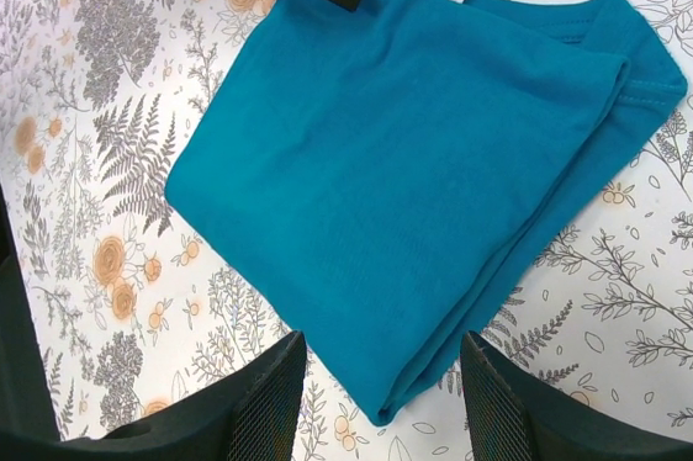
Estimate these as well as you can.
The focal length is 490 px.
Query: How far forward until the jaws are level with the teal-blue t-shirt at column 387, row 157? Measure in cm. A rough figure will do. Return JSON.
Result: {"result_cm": 14}
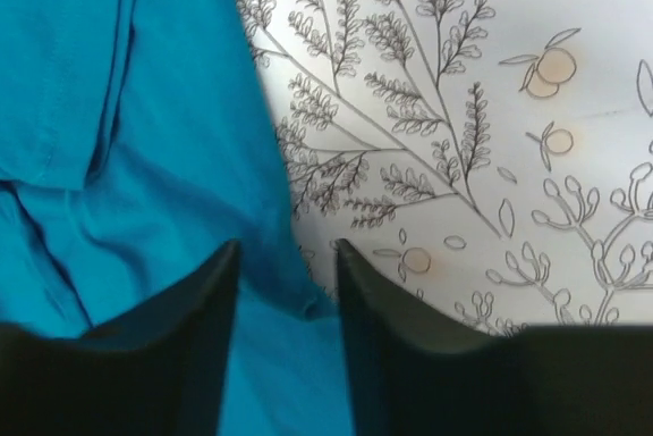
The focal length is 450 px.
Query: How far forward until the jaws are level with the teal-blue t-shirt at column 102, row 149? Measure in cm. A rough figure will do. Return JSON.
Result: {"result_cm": 4}
